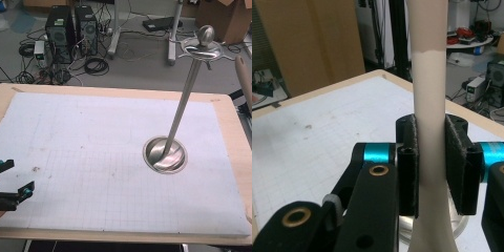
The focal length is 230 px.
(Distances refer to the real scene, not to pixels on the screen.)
From pixel (344, 42), how far is pixel (478, 72)?
1.39 metres

distance camera pixel (307, 72)
2.17 metres

Am I right that pixel (478, 72) is closer to the camera than pixel (500, 89), or not? True or false?
false

Which sits in front relative to the camera, pixel (296, 187) or pixel (344, 42)?
pixel (296, 187)

Compute the depth of pixel (439, 173) in camera coordinates.
0.10 metres

Say whether pixel (363, 78) is located less than 2 metres from the camera that shot this. True or false?
true

